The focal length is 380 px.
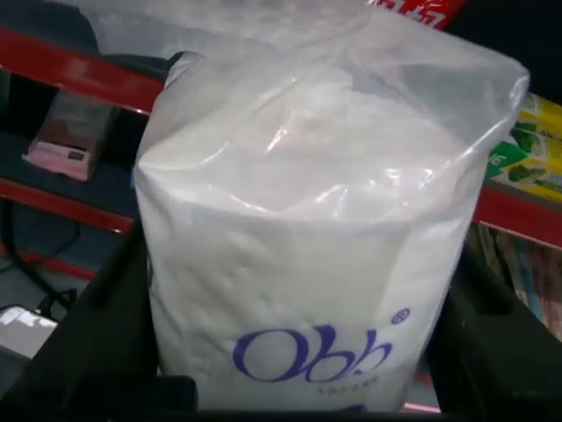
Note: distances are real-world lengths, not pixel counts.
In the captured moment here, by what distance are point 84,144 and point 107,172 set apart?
0.068 metres

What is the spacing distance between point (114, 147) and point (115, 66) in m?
0.462

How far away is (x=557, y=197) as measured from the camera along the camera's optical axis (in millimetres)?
395

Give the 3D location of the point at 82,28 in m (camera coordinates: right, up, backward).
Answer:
(-0.188, 0.173, -0.352)

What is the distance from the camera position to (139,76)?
35.3 centimetres

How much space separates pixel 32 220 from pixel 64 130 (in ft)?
1.579

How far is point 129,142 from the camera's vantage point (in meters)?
0.779

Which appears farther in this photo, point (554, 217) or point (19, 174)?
point (19, 174)

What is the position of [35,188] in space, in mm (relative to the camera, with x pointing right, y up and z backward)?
(-470, 44, -704)

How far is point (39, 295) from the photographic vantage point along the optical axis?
1.039 m

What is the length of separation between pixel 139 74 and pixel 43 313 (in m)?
0.898

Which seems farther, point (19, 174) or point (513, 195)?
point (19, 174)

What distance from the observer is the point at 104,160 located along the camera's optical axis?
76.0cm

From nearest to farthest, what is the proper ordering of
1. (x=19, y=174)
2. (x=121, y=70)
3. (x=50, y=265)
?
(x=121, y=70) → (x=19, y=174) → (x=50, y=265)

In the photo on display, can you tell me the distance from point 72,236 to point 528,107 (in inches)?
43.50

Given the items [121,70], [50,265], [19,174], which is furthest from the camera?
[50,265]

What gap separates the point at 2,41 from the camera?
0.343 m

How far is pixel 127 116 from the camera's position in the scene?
0.794 metres

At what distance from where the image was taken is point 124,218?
729mm

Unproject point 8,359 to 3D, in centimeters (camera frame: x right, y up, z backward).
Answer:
(-62.0, -33.8, -83.0)

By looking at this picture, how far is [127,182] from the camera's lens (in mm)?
746

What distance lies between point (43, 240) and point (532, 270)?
4.046ft

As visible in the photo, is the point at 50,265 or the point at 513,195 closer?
the point at 513,195
